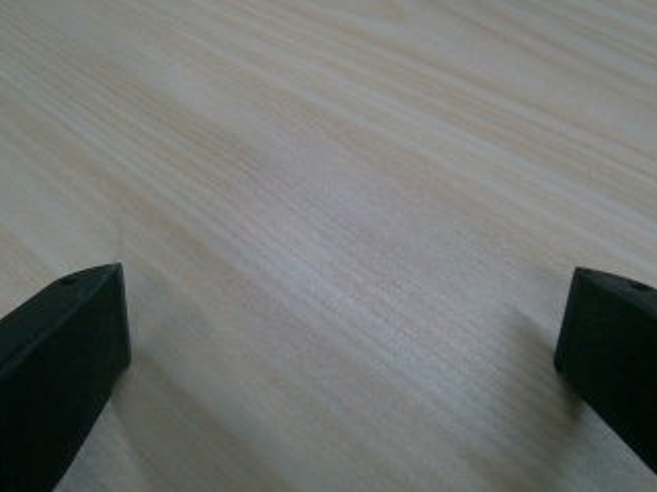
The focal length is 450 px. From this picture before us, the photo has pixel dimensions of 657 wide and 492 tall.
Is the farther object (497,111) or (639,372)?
(497,111)

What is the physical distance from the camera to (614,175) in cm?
12.5

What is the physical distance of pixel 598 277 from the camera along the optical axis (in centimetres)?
8.3

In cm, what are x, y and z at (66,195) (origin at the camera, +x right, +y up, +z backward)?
(-6.9, 1.3, -11.3)

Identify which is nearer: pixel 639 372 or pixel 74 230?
pixel 639 372

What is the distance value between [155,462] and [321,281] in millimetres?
52

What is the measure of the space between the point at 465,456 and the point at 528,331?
32 millimetres

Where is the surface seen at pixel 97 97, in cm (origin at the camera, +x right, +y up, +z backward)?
(-6.9, 4.5, -12.8)

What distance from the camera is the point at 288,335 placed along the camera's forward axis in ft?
0.328

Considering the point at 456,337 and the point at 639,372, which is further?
the point at 456,337

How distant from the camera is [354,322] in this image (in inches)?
4.02

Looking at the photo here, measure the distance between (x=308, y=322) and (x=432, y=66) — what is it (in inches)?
3.59

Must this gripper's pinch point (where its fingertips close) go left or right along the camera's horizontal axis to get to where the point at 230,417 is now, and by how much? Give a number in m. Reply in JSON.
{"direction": "left", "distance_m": 0.021}

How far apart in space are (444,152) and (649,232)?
0.054 metres

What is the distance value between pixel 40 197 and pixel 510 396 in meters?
0.124

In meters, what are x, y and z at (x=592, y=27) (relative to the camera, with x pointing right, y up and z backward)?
(0.086, 0.072, -0.152)

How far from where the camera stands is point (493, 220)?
0.117m

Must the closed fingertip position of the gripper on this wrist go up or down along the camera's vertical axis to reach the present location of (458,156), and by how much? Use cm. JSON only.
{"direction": "up", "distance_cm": 3.3}

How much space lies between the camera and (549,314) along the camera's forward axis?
0.106 metres

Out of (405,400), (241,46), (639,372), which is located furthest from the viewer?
(241,46)

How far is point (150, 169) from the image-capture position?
118 mm

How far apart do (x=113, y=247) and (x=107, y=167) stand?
0.025 m

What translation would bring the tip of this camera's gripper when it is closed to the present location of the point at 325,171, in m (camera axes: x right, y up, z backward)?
(-0.002, 0.029, -0.008)

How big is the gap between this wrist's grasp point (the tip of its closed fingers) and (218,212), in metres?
0.034

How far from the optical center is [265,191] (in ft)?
0.383

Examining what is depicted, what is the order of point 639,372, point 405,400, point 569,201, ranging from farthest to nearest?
point 569,201
point 405,400
point 639,372

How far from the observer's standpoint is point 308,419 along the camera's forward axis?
0.092 metres
